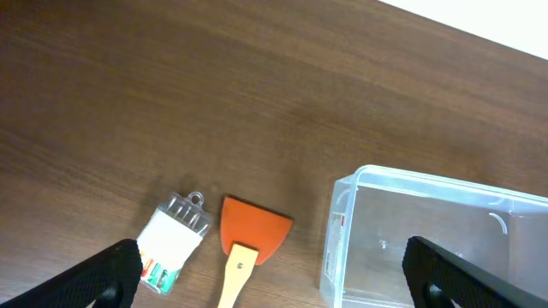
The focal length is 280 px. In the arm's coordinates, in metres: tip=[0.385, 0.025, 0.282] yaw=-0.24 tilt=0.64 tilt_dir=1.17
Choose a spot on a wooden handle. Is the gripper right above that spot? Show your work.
Wooden handle: pixel (241, 263)
Spot straight below the gripper: (248, 215)
Error right in the image ≈ -0.008 m
Error up in the image ≈ -0.061 m
Image right, in the arm's axes = (cos(yaw), sin(yaw)) = (cos(-0.24), sin(-0.24)) = (0.971, -0.238)
Image up, in the arm's axes = (-sin(yaw), cos(yaw)) = (0.238, 0.971)
Move = error right × image right + error up × image up = -0.008 × (0.971, -0.238) + (-0.061) × (0.238, 0.971) = (-0.022, -0.057) m
Target = tip + move = (0.385, 0.025) + (-0.022, -0.057) = (0.363, -0.032) m
Length of the move = √((-0.022)² + (-0.057)²) = 0.061 m
Lined up (within 0.02 m)? 0.061 ≥ 0.02, so no
